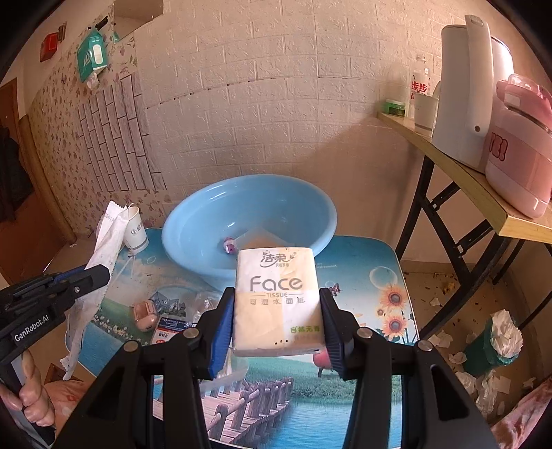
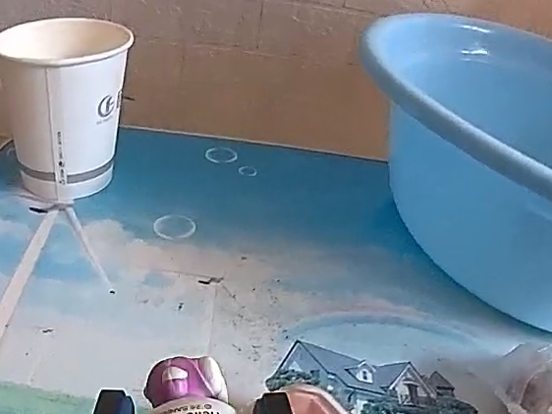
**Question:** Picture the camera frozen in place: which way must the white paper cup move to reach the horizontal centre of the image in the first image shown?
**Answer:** left

